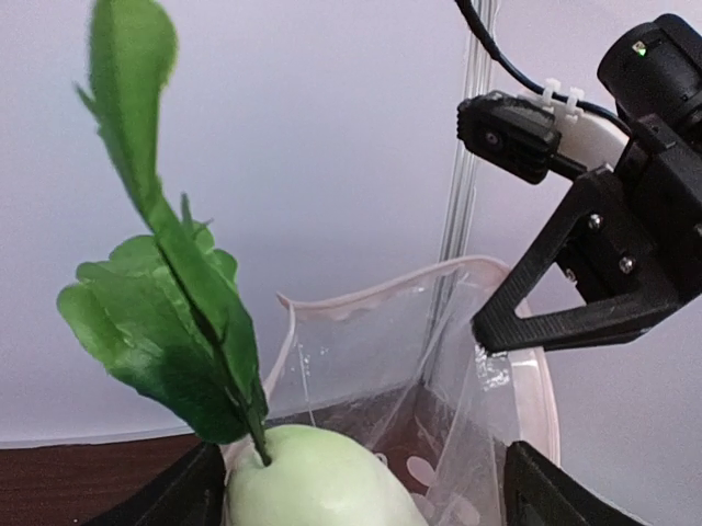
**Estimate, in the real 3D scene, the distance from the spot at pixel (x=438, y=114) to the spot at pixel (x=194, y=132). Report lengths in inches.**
16.5 inches or so.

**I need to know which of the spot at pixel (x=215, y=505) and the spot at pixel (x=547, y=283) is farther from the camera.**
Looks like the spot at pixel (x=547, y=283).

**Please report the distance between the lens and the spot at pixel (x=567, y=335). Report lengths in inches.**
4.6 inches or so.

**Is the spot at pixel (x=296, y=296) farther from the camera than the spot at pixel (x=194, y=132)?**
Yes.

